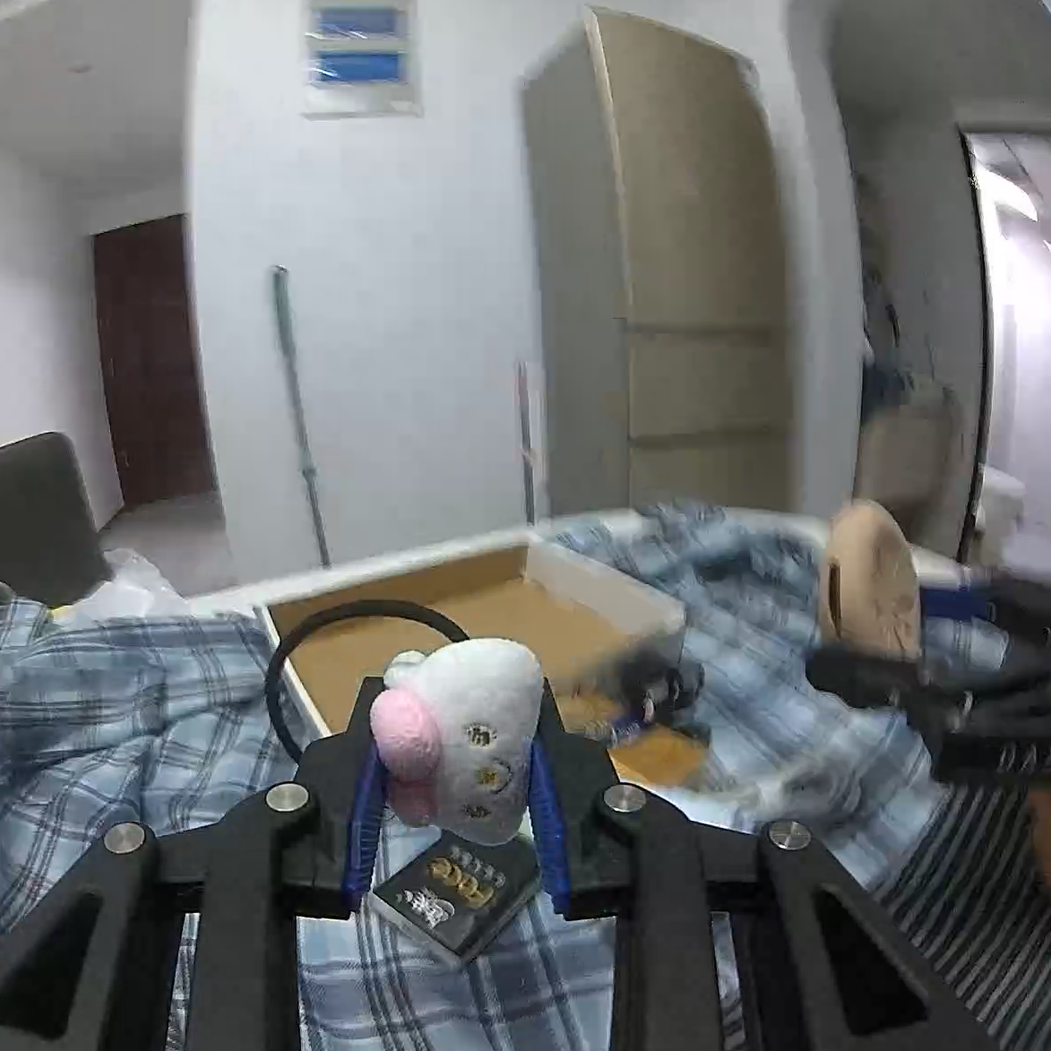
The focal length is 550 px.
To put the plush toy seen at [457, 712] at the black booklet, which way in the frame must it move? Answer with up or down. down
Depth from the camera, the plush toy as reference: is the black booklet farther or closer? farther
Can you tell me if the plush toy is too wide for a gripper that opens to 1.7 centimetres? yes
